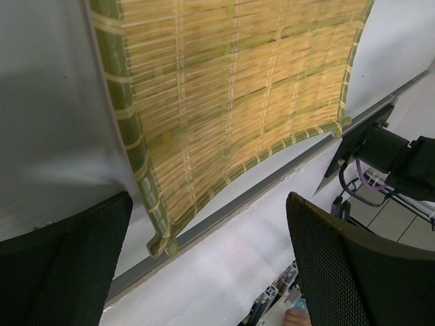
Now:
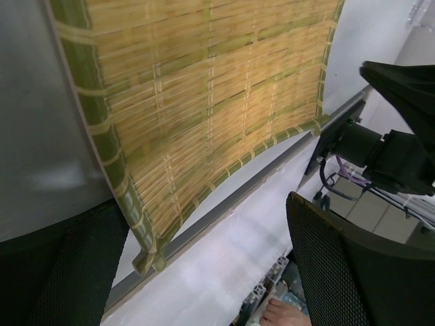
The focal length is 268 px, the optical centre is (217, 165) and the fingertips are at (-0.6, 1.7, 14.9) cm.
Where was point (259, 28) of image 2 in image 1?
[283, 26]
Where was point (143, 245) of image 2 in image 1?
[158, 229]
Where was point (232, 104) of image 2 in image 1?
[252, 100]
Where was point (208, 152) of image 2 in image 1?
[225, 146]
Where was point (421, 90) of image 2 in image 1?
out of view
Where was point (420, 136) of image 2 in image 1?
out of view
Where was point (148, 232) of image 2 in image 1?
[163, 217]
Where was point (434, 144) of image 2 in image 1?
out of view
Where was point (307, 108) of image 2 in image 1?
[329, 109]
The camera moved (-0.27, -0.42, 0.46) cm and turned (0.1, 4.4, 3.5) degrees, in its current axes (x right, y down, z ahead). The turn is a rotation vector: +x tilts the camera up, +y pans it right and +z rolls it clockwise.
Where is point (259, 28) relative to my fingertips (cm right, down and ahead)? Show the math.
Match in image 1: (283, 26)
Lens distortion: small
With the camera's turn undone = (283, 26) rotated by (-0.1, -4.4, -3.5) degrees = (253, 26)
Shift in x = 253 - 259 = -6 px, too small to triangulate
Depth by eye ~ 15.2 cm
Right of the camera = (x - centre x) * depth / focal length = (259 - 217) * 15.2 / 268 = 2.4 cm
Down from the camera = (y - centre y) * depth / focal length = (28 - 165) * 15.2 / 268 = -7.8 cm
Offset = (right, down, depth) - fingertips = (2.4, -7.8, 15.2) - (-0.6, 1.7, 14.9) = (3.0, -9.5, 0.3) cm
Between the fingers? no
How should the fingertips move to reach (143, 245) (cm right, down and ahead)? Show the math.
Match in image 1: (158, 229)
Lens distortion: small
With the camera's turn undone = (158, 229) rotated by (-0.1, -4.4, -3.5) degrees = (140, 235)
Shift in y = 235 - 245 = -10 px
Pixels from centre = 235 - 165 = 70 px
Depth = (focal length * move down - pixels from centre * move ahead) / shift = (268 * (-0.42) - 70 * 0.46) / (-10) = (-112.56 - 32.2) / (-10) = -144.76 / (-10) = 14.5 cm
Right of the camera = (x - centre x) * depth / focal length = (143 - 217) * 14.5 / 268 = -4.0 cm
Down from the camera = (y - centre y) * depth / focal length = (245 - 165) * 14.5 / 268 = 4.3 cm
Offset = (right, down, depth) - fingertips = (-4.0, 4.3, 14.5) - (-0.6, 1.7, 14.9) = (-3.4, 2.6, -0.4) cm
Between the fingers? maybe
